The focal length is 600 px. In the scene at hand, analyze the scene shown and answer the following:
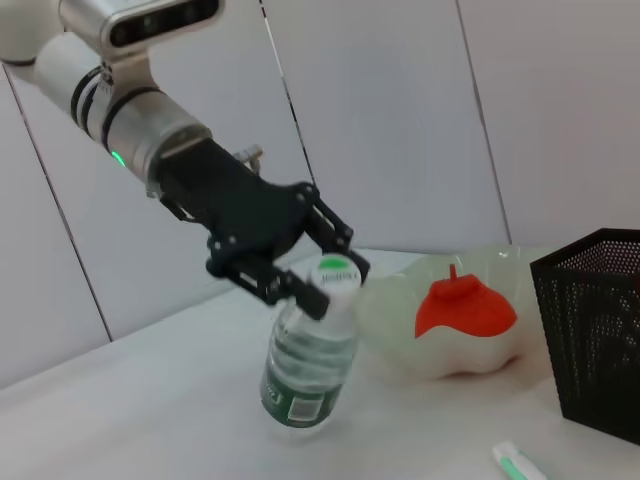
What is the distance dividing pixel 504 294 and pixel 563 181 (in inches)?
6.01

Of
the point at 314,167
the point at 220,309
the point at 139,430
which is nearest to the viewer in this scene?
the point at 139,430

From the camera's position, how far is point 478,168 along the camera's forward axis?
2.433 ft

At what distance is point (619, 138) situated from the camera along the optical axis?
0.58m

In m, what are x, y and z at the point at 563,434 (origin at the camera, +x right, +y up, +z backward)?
(0.151, -0.123, -0.389)

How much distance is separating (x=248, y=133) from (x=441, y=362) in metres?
0.62

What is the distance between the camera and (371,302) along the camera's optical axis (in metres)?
0.60

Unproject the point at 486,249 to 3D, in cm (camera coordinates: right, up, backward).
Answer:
(16.5, -0.8, -62.5)

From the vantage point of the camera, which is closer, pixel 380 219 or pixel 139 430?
pixel 139 430

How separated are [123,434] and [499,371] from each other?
34.9 cm

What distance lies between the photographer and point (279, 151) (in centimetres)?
101.7

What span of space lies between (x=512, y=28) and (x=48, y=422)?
64.2 cm

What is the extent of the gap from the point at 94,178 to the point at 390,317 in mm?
528

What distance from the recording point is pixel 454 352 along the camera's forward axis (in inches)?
18.06

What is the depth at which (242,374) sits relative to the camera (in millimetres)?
632

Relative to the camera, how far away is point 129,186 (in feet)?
3.01

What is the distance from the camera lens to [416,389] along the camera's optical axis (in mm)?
499

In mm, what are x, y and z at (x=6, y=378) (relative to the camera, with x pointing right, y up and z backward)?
(-449, -192, -858)

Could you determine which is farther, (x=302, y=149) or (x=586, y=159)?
(x=302, y=149)

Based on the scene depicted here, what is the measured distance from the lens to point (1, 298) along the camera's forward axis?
33.54 inches

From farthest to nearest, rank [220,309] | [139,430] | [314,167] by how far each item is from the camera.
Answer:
[314,167], [220,309], [139,430]

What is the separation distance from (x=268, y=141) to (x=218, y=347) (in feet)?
1.31

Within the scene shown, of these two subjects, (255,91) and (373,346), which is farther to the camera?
(255,91)
